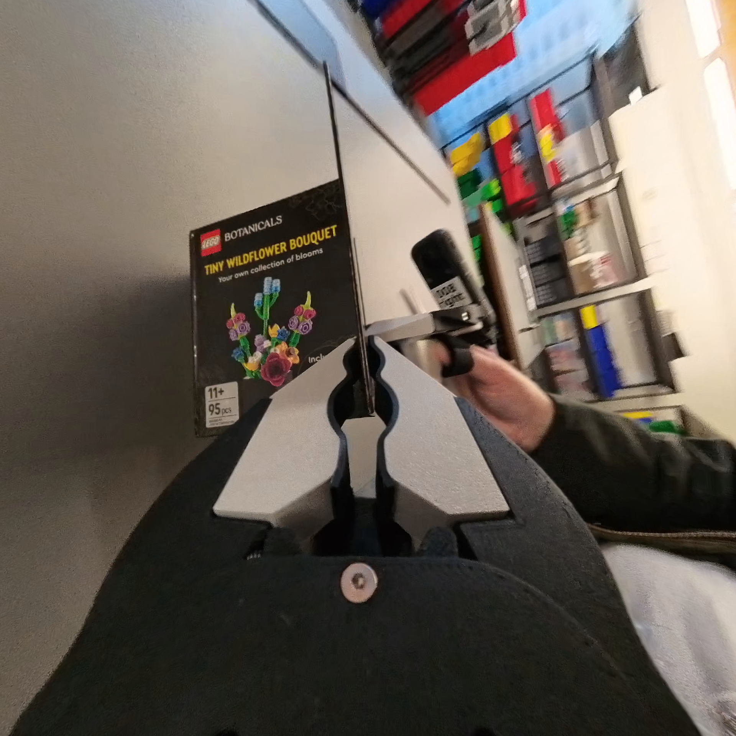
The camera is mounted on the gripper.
Q: Which is further into the scene, pixel [90, 33] or pixel [732, 364]? Return JSON.
A: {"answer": "pixel [732, 364]"}
Q: Which of these is closer to the viewer: pixel [231, 181] or pixel [2, 487]? Return JSON.
A: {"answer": "pixel [2, 487]"}
Q: Pixel [695, 295] or pixel [598, 508], farther from camera? Return JSON.
A: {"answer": "pixel [695, 295]"}
Q: Depth of pixel [533, 513] from the viewer in metres? Return JSON.
A: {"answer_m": 0.064}
Q: Estimate the true distance between pixel [2, 487] and pixel [695, 295]. Report lengths in metres. Return JSON.
A: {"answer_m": 5.479}
